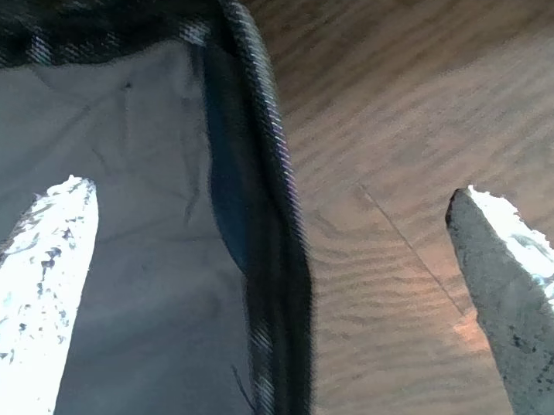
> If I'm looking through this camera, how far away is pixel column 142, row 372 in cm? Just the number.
34.6
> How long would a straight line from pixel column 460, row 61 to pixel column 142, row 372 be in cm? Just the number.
28.4
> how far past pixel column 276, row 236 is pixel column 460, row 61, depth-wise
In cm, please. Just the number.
13.9
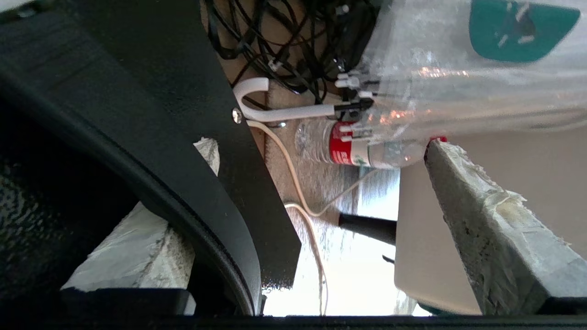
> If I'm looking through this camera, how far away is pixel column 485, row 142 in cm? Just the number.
46.0
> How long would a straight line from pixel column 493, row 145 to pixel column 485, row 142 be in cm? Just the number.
1.1
